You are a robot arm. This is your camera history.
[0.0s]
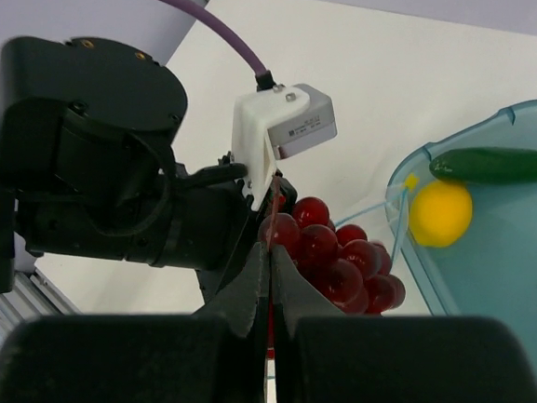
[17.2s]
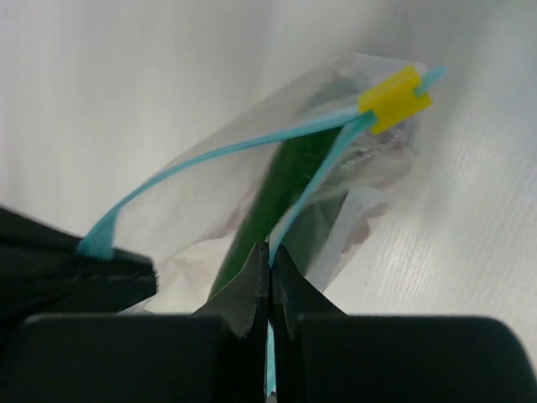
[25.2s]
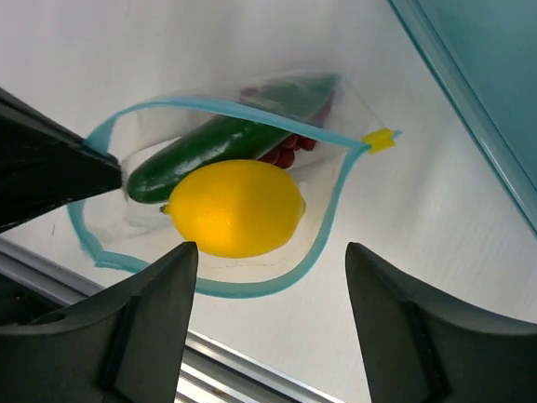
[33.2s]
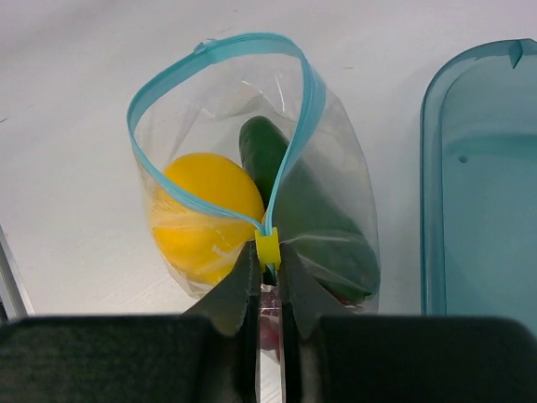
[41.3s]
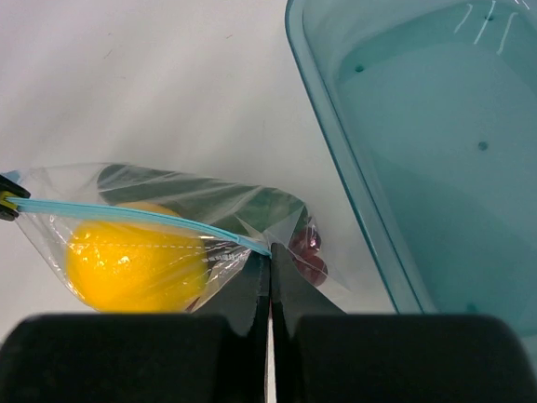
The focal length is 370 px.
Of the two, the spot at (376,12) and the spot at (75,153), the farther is the spot at (75,153).
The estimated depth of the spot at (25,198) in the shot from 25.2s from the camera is 16.1 cm.
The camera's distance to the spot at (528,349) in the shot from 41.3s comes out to 25.0 cm.
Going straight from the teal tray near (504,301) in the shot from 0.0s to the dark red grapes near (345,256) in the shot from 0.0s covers 33.4 cm.
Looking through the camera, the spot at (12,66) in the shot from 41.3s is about 47.7 cm away.
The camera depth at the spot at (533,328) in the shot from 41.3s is 25.5 cm.
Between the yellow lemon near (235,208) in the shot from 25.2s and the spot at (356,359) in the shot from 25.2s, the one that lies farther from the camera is the spot at (356,359) in the shot from 25.2s.
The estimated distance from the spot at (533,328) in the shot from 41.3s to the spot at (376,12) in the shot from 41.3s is 30.2 cm.
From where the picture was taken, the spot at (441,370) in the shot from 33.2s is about 3.1 cm away.
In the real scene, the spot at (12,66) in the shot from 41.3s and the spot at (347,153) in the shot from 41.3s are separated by 47.6 cm, point to point.
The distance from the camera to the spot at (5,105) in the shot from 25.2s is 14.4 cm.
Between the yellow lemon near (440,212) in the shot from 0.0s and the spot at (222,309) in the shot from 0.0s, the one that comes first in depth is the spot at (222,309) in the shot from 0.0s.
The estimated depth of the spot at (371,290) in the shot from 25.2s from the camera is 11.2 cm.
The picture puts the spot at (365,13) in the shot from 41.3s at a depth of 34.8 cm.
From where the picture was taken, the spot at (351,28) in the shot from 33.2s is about 41.2 cm away.
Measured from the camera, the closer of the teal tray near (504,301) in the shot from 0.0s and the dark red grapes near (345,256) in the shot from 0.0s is the dark red grapes.
